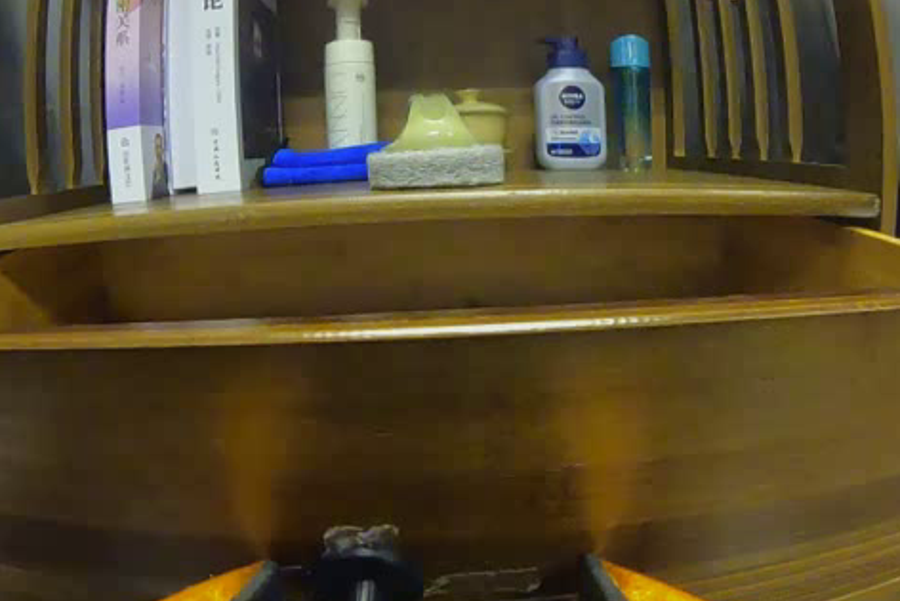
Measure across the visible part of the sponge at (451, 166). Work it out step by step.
Real size ~ 7.0 cm
Endpoints: (367, 173), (503, 162)
Size in the image = sqrt((503 - 367)**2 + (173 - 162)**2) = 136 px
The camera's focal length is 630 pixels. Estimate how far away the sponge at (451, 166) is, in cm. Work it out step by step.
Distance from the camera = focal length * real size / size in the image = 630 * 7.0 / 136 = 32.4 cm
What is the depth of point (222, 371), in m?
0.119
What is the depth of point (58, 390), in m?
0.120
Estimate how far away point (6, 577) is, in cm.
14.2
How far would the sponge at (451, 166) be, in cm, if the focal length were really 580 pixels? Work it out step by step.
Distance from the camera = focal length * real size / size in the image = 580 * 7.0 / 136 = 29.9 cm
